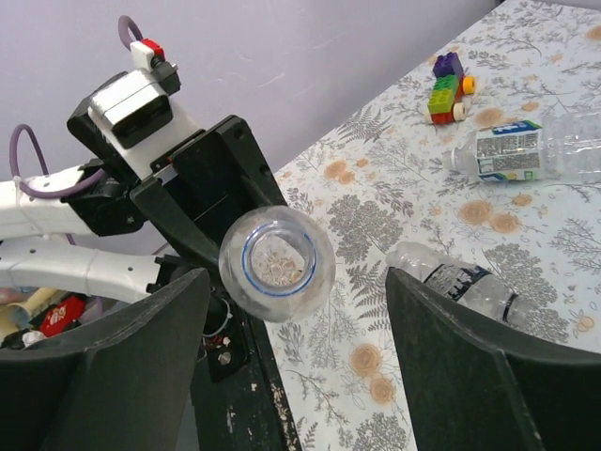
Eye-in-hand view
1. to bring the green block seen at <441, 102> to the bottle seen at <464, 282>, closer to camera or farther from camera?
closer
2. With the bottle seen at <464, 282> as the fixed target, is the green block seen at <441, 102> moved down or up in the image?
down
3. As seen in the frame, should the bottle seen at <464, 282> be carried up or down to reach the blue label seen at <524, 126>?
up
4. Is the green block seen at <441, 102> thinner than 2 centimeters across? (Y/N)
N
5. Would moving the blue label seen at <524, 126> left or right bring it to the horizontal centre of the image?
left
